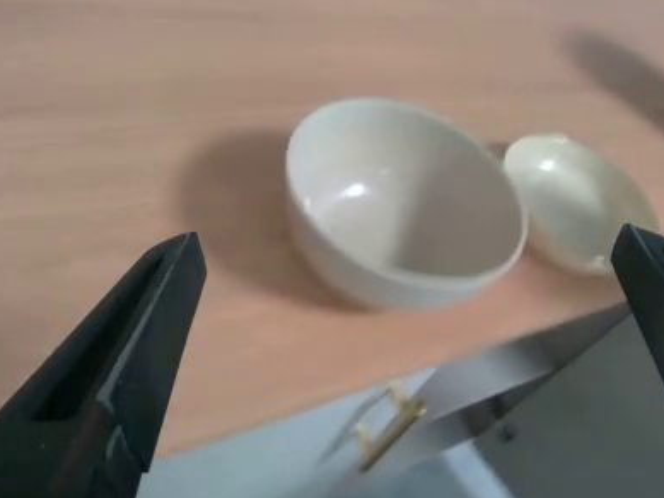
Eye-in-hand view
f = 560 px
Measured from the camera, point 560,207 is 425 mm away.
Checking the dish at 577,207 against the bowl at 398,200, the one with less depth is the bowl.
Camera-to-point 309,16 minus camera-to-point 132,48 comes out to 111 mm.
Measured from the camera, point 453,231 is 340 mm away.
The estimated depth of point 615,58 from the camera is 695 mm.
